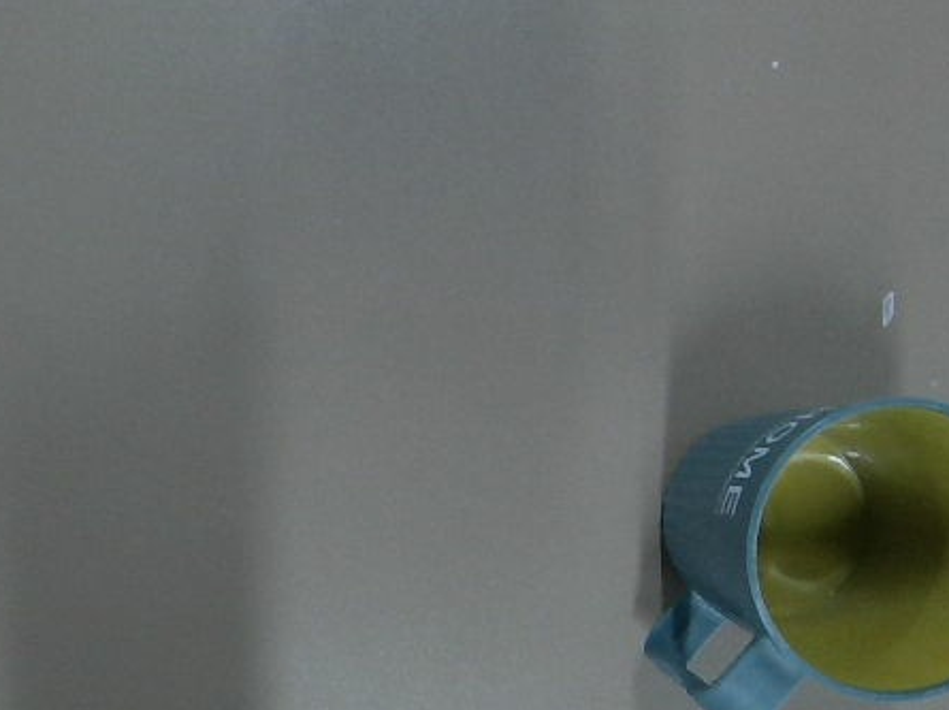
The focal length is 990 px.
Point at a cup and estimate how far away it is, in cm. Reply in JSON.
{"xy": [871, 538], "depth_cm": 36.1}
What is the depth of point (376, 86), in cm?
36.5
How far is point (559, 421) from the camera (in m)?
0.369
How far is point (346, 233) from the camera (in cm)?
36.6
